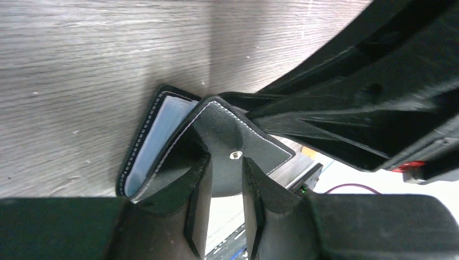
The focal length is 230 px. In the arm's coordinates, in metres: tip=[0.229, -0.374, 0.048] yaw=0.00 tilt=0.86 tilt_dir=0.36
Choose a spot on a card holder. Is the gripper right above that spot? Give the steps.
Card holder: at (215, 132)
Going straight down, the gripper lands at: (221, 156)
Gap right in the image ≈ -0.005 m
Gap up in the image ≈ 0.022 m
Image right, in the arm's axes = (cos(yaw), sin(yaw)) = (cos(0.00), sin(0.00)) = (1.000, 0.000)
Image up, in the arm's axes = (-sin(yaw), cos(yaw)) = (0.000, 1.000)
Move = gap right × image right + gap up × image up = -0.005 × (1.000, 0.000) + 0.022 × (0.000, 1.000) = (-0.005, 0.022) m
New position = tip + move = (0.229, -0.374) + (-0.005, 0.022) = (0.224, -0.352) m
Length of the move = √((-0.005)² + 0.022²) = 0.023 m
Lined up (within 0.02 m)? 0.023 ≥ 0.02, so no
